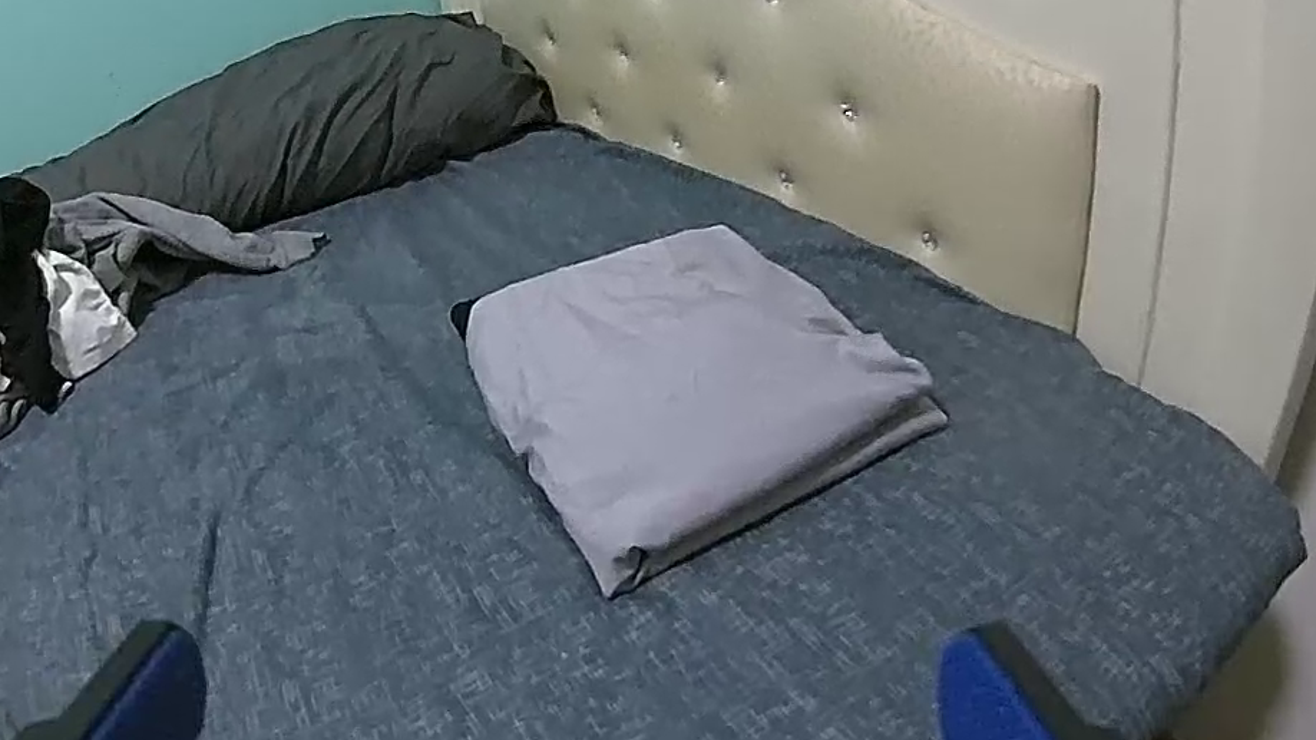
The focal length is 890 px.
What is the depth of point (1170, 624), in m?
0.40
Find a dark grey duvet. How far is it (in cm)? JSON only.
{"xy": [288, 114], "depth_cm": 112.3}
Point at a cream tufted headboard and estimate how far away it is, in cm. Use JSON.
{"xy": [862, 42], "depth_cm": 69.0}
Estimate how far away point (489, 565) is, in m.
0.57
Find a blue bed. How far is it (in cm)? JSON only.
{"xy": [432, 687], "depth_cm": 48.1}
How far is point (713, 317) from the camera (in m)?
0.64
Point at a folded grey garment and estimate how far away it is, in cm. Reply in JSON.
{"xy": [697, 400], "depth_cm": 57.9}
